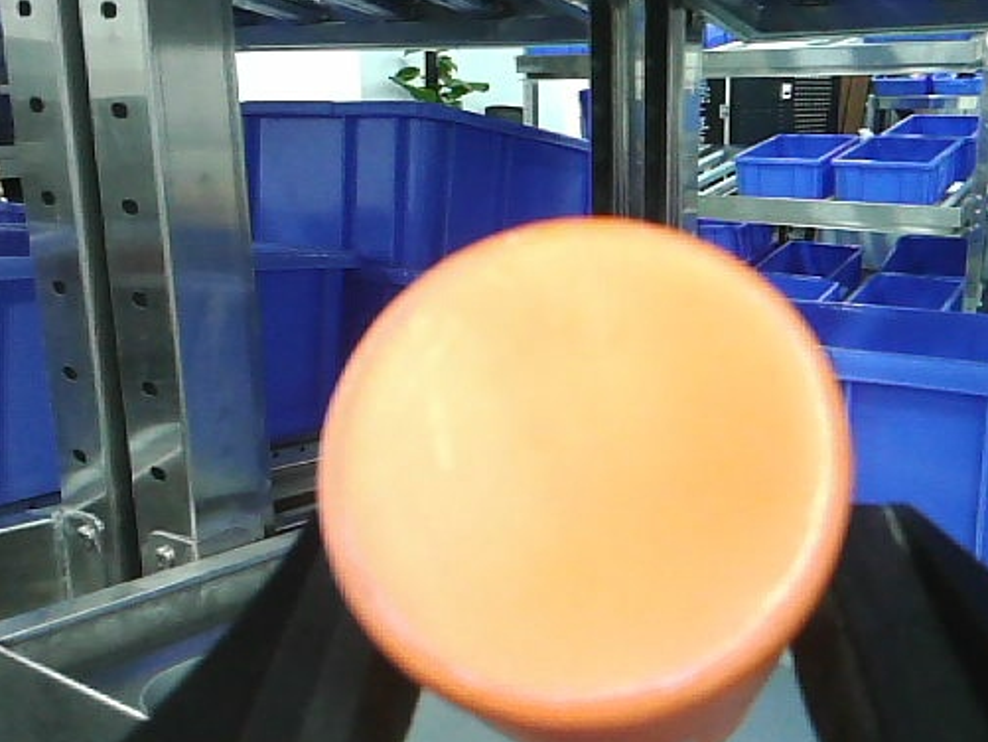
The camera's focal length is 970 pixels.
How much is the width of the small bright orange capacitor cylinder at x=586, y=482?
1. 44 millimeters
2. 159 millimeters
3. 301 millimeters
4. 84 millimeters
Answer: 1. 44 millimeters
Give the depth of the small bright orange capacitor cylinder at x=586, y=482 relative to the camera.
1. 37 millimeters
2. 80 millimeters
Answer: 2. 80 millimeters
